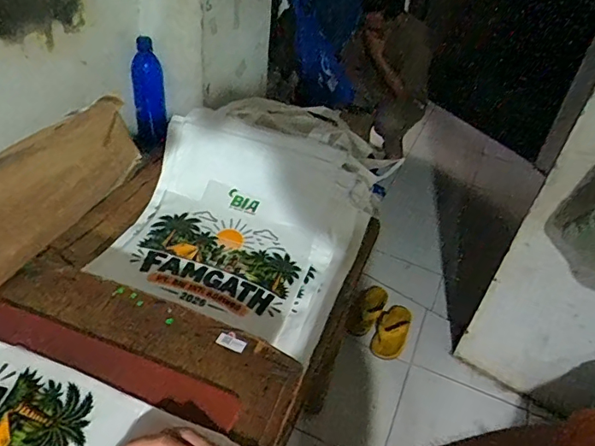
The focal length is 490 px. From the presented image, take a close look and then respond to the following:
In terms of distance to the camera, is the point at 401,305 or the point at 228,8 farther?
the point at 401,305

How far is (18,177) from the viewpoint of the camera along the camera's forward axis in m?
0.240

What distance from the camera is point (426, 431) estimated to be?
161.0cm

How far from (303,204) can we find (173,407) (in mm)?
456

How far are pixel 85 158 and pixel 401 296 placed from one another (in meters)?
1.874

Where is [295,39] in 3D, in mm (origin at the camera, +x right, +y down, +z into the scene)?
(-7, -616, 1630)

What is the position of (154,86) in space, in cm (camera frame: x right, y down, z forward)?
(-31.8, -30.3, 108.0)

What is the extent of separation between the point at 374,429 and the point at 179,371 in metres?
1.207

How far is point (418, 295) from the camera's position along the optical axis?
205.1cm

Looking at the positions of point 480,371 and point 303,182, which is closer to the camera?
point 303,182

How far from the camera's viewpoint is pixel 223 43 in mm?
1070

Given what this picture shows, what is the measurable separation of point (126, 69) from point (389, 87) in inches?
66.32

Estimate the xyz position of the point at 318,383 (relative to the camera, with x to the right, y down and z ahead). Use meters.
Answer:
(0.069, 0.528, 1.600)

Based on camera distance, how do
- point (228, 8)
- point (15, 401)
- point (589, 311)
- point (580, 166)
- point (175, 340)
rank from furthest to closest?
point (589, 311) → point (580, 166) → point (228, 8) → point (175, 340) → point (15, 401)

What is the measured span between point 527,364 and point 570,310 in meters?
0.263

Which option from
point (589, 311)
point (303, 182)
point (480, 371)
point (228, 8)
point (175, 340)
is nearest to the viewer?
point (175, 340)

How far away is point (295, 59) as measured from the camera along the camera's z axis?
169.7 centimetres

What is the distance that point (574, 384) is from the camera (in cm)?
146.7

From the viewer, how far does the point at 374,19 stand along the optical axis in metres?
2.184

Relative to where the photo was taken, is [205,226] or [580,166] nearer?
[205,226]

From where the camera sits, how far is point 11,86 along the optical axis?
79.7cm

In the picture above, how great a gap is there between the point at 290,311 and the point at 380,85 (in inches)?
77.08

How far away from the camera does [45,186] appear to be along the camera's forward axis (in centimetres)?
25.2
